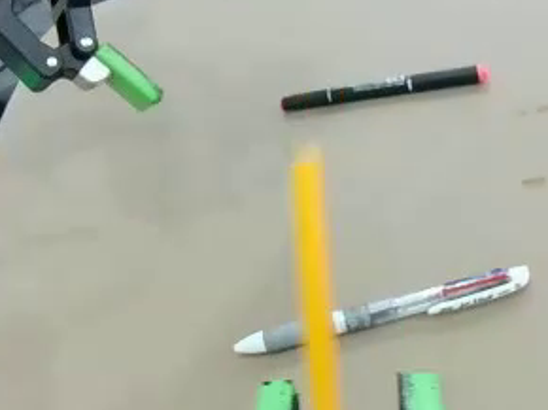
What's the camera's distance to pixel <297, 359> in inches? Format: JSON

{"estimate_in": 12.4}

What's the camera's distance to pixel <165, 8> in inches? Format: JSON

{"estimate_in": 25.0}

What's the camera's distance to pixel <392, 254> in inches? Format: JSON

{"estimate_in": 13.5}

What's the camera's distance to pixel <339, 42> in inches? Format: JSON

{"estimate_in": 19.5}

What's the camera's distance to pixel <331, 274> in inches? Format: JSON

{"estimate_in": 13.6}

